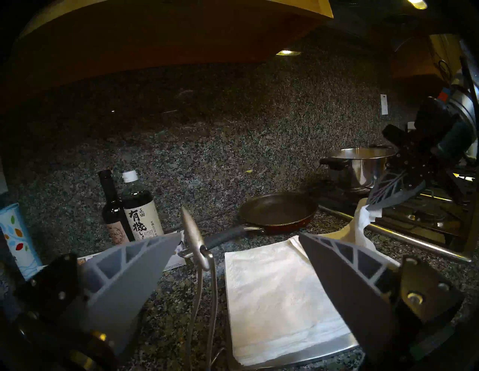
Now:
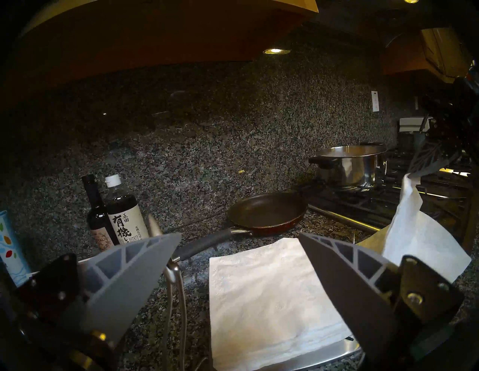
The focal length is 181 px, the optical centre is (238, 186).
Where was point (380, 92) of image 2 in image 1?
[389, 96]
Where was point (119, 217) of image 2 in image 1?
[135, 212]
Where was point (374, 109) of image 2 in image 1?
[383, 112]
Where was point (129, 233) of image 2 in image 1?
[145, 228]
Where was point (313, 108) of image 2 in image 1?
[323, 109]
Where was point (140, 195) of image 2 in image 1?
[155, 192]
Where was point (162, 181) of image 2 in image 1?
[176, 178]
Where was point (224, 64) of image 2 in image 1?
[238, 65]
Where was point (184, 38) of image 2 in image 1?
[202, 40]
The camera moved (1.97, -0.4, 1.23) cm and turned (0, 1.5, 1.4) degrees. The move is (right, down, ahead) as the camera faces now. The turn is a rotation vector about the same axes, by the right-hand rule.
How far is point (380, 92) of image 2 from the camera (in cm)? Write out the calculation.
In image 1: (389, 96)
Lens distortion: too large to triangulate
Estimated depth ≈ 89.0 cm
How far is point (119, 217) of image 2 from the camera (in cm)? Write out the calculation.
In image 1: (135, 212)
Lens distortion: too large to triangulate
Estimated depth ≈ 36.1 cm
